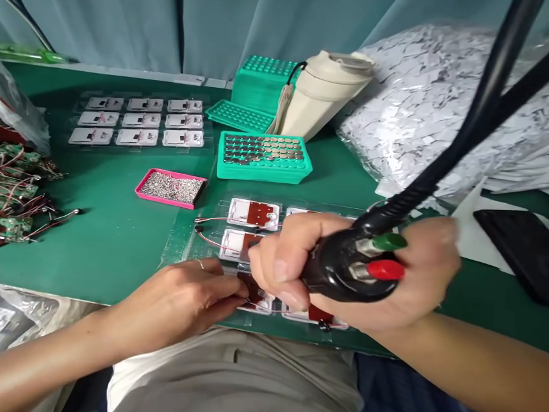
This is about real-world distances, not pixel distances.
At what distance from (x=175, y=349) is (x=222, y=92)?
2.212 feet

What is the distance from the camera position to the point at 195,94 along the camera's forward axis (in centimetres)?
43.4

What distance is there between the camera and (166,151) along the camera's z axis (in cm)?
31.0

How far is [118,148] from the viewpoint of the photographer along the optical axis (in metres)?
0.277

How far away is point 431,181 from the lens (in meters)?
0.105

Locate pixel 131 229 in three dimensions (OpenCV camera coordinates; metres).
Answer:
(-0.182, 0.042, 0.222)

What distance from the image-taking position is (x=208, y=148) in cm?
34.3

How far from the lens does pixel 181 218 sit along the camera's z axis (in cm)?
25.9

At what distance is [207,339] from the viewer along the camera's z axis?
11.35 inches

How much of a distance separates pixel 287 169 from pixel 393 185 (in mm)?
182

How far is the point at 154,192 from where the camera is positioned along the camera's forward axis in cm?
25.6

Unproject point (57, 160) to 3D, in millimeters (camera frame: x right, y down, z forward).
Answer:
(-332, -102, 228)

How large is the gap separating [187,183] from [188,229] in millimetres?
97

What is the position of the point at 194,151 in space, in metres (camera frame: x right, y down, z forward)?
(-0.132, -0.128, 0.332)

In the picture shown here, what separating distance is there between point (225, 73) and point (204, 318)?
67.0cm

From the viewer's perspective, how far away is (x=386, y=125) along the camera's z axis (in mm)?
394
